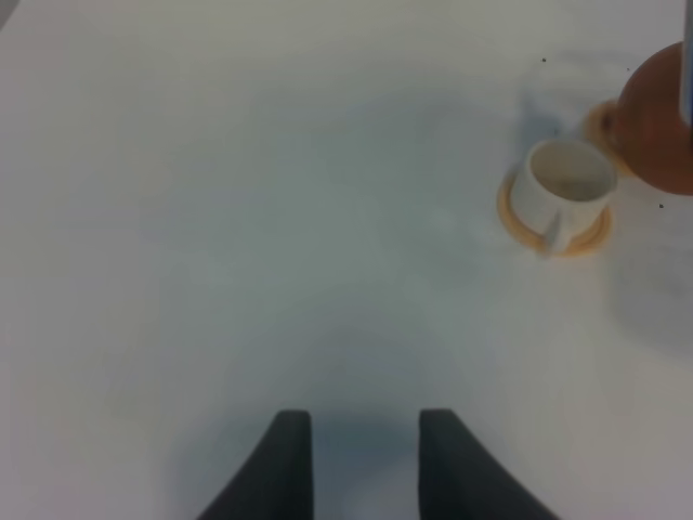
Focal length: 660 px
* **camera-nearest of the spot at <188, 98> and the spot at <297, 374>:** The spot at <297, 374>.
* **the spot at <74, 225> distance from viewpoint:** 43.0 cm.
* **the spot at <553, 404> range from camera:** 38.2 cm.
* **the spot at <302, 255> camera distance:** 42.3 cm.
